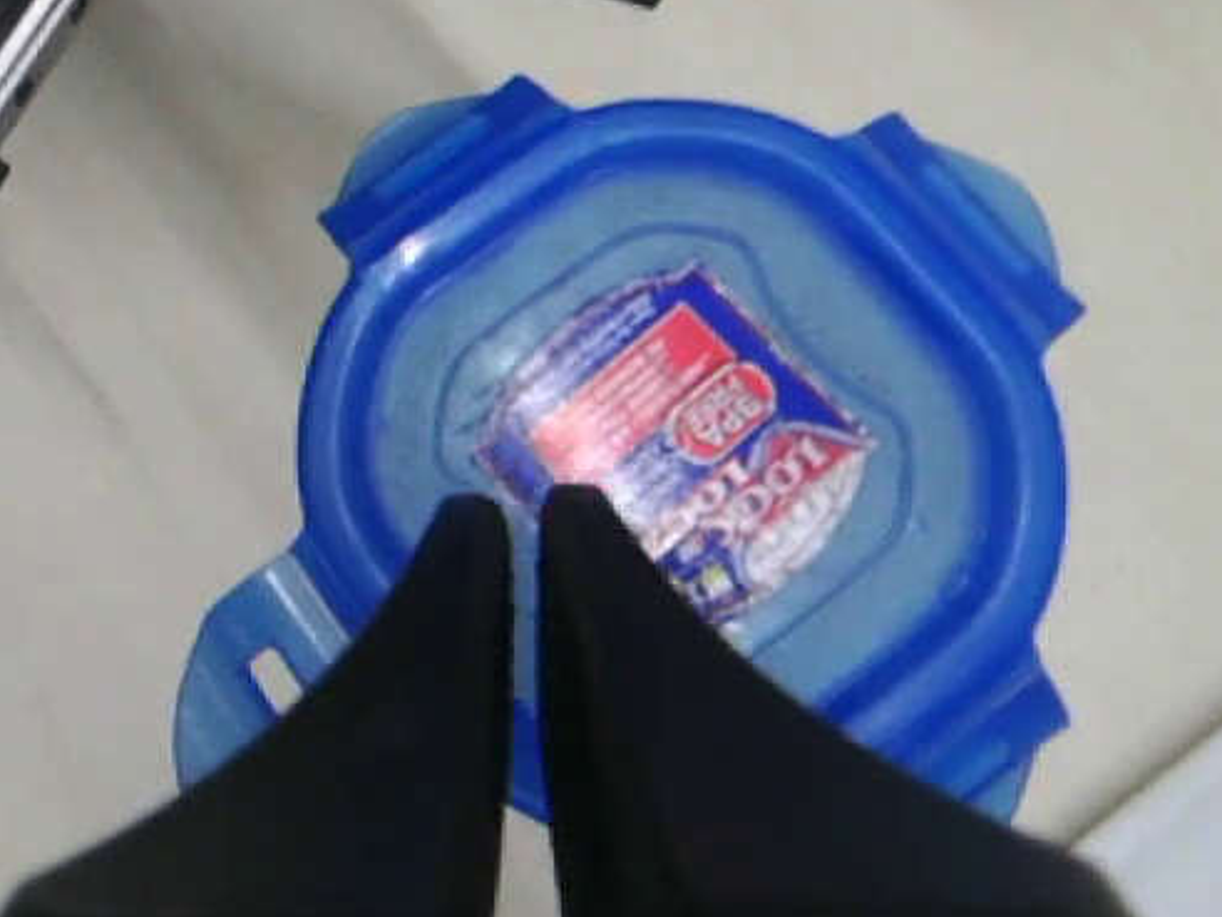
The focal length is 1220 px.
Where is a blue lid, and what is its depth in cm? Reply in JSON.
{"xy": [848, 321], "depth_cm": 13.9}
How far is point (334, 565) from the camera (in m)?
0.135
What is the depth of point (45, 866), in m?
0.295
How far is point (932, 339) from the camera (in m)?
0.138
